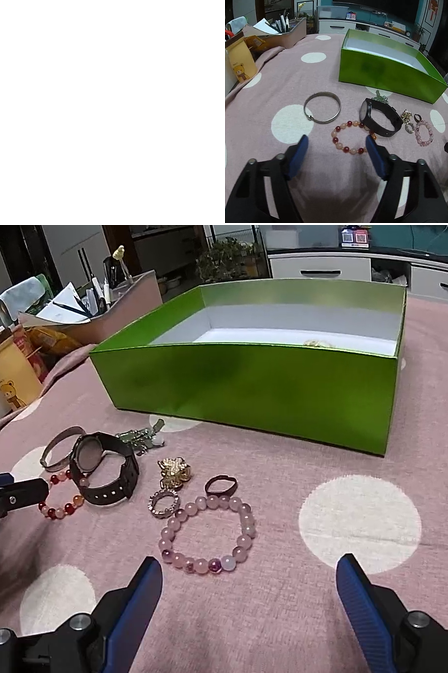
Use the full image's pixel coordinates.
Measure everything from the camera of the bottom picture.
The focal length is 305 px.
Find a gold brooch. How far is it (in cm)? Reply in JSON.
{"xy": [174, 472], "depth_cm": 20.5}
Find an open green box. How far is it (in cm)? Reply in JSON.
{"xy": [255, 388], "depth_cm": 20.1}
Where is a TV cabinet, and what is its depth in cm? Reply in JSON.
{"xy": [429, 284], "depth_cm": 125.6}
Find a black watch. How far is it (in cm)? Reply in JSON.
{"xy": [105, 467], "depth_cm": 24.2}
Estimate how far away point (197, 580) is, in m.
0.161
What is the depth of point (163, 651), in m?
0.135
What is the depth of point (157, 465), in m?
0.230
